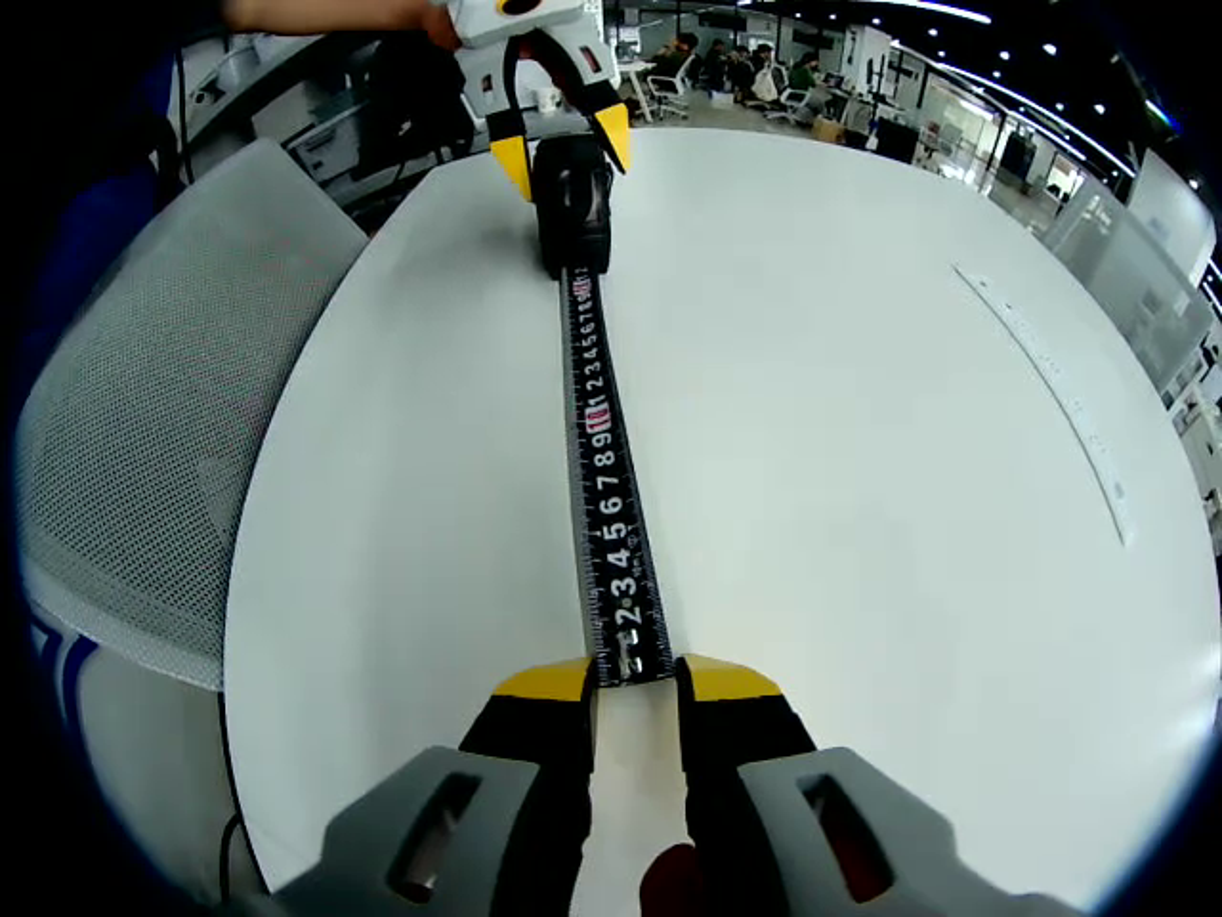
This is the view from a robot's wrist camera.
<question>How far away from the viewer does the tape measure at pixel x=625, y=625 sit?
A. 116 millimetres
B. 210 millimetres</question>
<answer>A. 116 millimetres</answer>
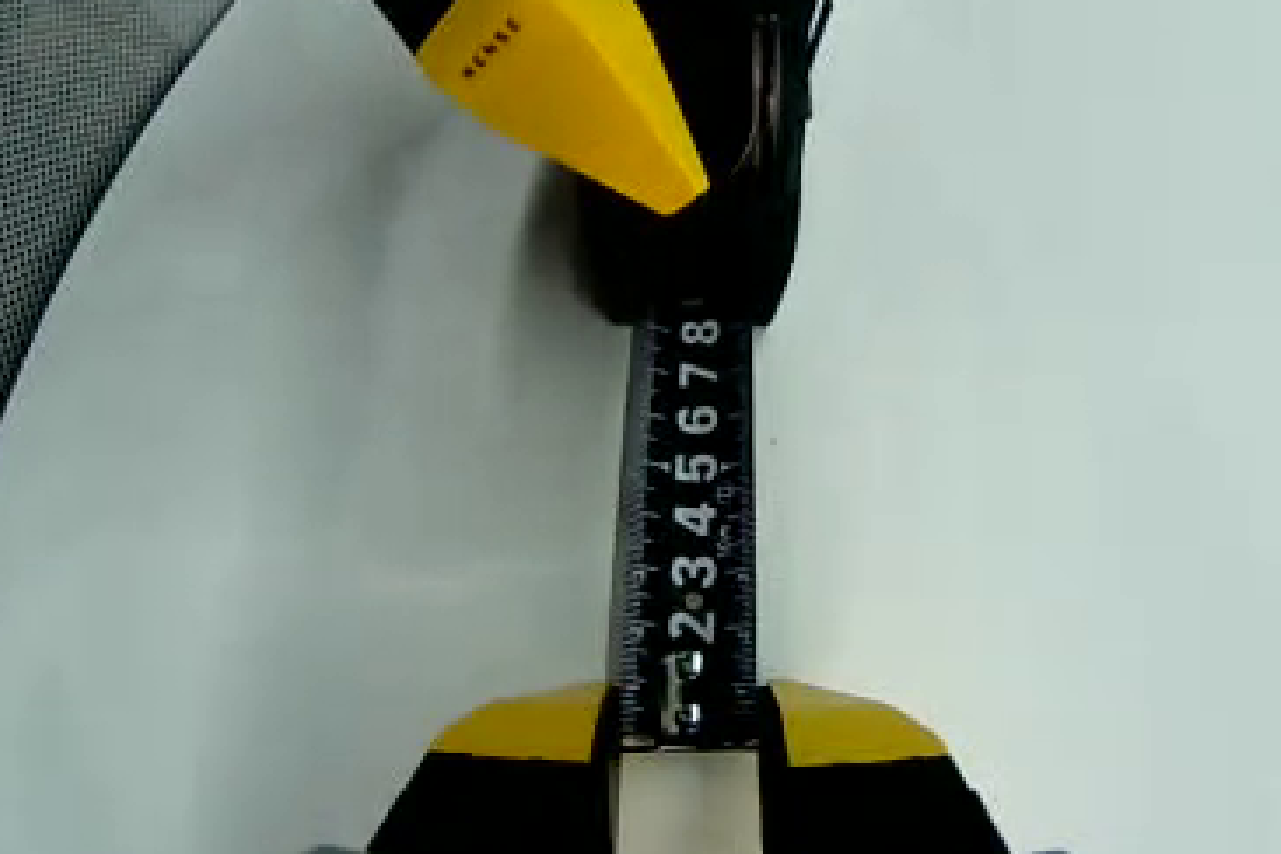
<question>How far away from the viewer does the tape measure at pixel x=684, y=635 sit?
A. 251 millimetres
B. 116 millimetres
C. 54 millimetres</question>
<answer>B. 116 millimetres</answer>
